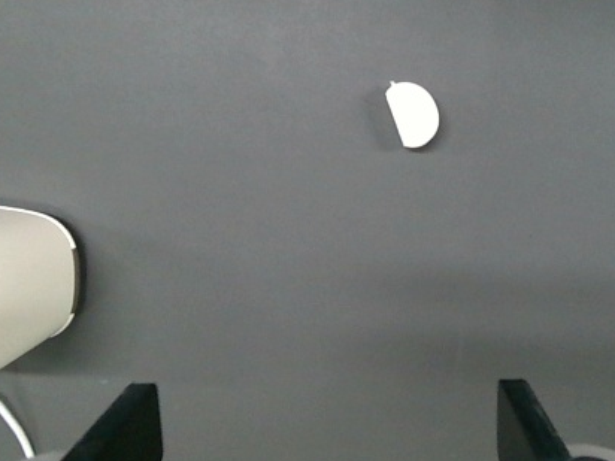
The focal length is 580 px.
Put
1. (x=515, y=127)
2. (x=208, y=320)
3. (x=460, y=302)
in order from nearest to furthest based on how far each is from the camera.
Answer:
1. (x=515, y=127)
2. (x=460, y=302)
3. (x=208, y=320)

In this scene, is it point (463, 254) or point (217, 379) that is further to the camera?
point (217, 379)

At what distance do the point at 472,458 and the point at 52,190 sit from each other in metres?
0.527

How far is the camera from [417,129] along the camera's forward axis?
1.747ft

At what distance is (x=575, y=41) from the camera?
20.79 inches

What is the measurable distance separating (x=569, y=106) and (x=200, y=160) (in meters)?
0.372

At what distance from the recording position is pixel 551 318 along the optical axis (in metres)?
0.583

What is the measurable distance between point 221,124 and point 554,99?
13.07 inches

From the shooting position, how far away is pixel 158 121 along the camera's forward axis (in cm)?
59.5

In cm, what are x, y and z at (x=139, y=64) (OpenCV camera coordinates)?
(-16.6, -16.6, 58.7)

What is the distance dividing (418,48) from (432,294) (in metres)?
0.249

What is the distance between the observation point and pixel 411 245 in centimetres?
58.7

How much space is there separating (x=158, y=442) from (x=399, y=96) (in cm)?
42.8

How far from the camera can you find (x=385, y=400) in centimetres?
62.2

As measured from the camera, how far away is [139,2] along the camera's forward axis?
1.887 feet

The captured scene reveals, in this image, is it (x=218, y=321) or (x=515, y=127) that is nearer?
(x=515, y=127)

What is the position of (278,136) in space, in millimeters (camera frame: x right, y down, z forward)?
(-28, -95, 584)

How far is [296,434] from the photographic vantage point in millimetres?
643

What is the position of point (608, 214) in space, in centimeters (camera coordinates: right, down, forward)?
(30.3, -1.6, 55.5)

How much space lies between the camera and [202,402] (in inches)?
25.53

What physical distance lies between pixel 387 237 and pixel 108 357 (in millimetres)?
327

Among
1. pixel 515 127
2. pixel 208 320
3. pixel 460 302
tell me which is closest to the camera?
pixel 515 127

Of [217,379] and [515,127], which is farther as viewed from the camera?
[217,379]
